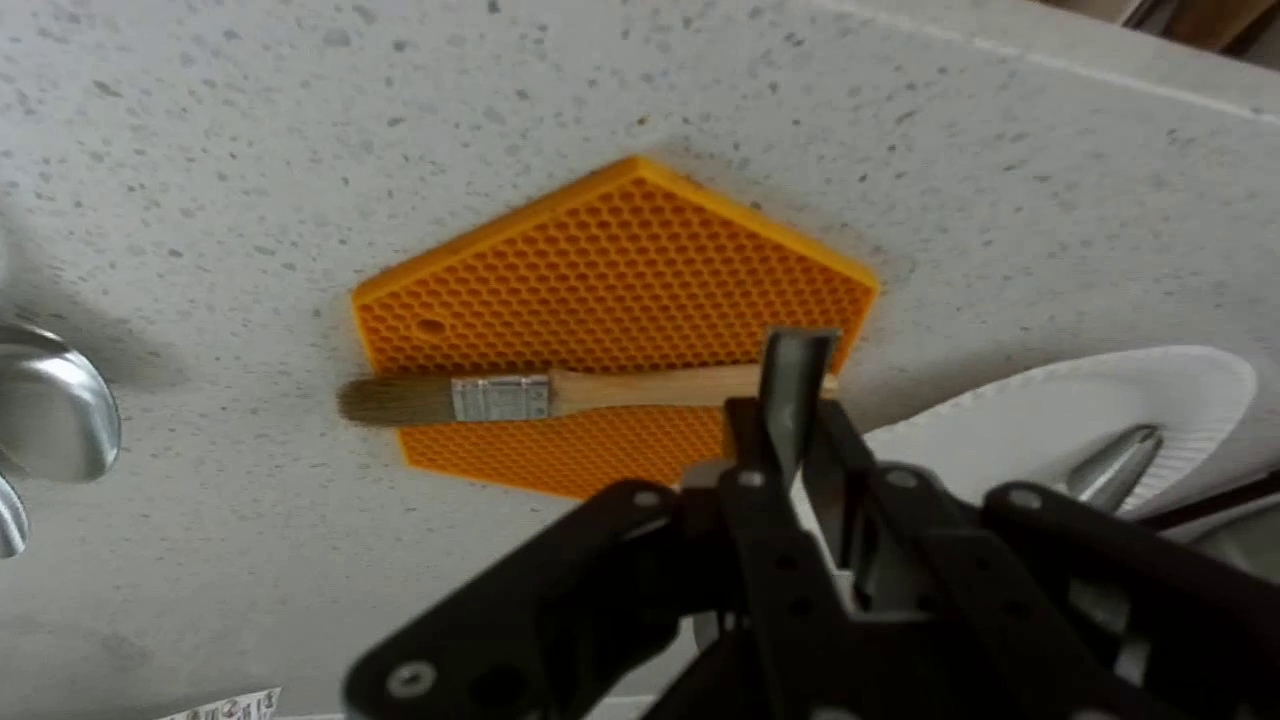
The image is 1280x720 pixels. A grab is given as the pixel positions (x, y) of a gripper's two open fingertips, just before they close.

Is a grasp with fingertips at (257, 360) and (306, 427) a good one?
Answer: No

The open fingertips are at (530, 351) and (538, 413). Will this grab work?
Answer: Yes

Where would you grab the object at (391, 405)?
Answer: [[519, 428], [556, 336]]

